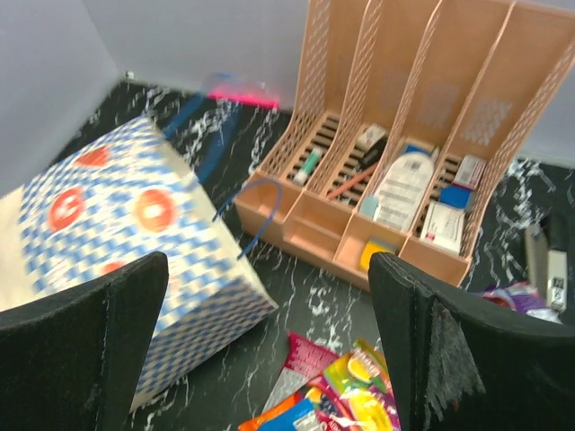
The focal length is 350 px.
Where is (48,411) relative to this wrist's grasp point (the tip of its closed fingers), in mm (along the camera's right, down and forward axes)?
(-42, 23, -76)

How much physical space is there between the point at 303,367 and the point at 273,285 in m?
0.143

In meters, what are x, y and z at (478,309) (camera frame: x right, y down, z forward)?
(0.045, 0.022, 0.084)

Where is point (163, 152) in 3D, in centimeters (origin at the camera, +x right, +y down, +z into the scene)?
(-13.6, -7.2, 38.2)

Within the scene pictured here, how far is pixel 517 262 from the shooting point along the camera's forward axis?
540 mm

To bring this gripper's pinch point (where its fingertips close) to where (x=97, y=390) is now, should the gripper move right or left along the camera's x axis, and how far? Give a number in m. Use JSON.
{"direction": "left", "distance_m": 0.041}

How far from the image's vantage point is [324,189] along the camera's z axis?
620 mm

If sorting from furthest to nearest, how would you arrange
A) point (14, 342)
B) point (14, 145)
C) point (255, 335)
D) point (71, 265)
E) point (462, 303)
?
1. point (14, 145)
2. point (255, 335)
3. point (71, 265)
4. point (462, 303)
5. point (14, 342)

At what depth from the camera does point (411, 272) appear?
115mm

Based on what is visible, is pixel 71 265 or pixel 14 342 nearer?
pixel 14 342

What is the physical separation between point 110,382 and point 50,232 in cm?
33.0

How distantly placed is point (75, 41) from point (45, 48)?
0.239 feet

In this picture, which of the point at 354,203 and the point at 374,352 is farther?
the point at 354,203

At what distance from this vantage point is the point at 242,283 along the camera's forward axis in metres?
0.345

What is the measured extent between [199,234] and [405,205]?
0.336 m

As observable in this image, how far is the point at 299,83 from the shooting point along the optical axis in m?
0.546

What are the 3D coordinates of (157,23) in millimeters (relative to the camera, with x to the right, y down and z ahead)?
(-255, -382, 685)

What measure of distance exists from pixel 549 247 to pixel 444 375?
0.532 m

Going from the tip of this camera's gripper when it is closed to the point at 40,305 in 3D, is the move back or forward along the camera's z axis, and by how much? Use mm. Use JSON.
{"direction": "back", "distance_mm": 64}

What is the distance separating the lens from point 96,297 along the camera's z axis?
0.092 meters

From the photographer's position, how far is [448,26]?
47.3 cm

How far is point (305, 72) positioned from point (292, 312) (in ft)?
1.212

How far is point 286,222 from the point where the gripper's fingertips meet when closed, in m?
0.352

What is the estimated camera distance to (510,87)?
498 millimetres

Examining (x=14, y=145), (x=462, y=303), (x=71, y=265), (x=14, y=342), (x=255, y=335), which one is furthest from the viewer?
(x=14, y=145)

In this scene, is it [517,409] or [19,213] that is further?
[19,213]

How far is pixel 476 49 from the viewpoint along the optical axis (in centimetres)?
47.9
